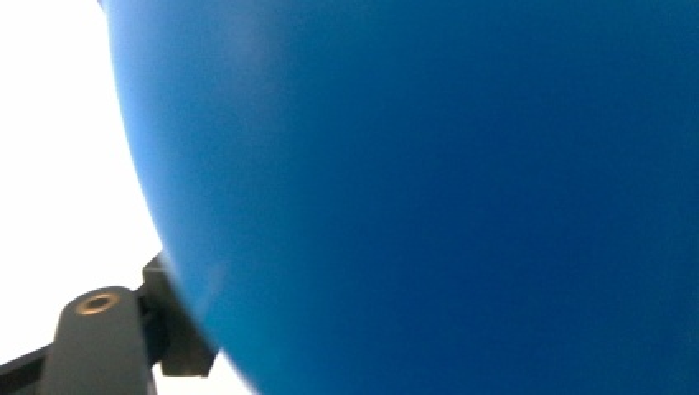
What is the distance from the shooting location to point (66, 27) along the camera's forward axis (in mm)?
329

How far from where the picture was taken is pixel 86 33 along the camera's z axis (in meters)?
0.324
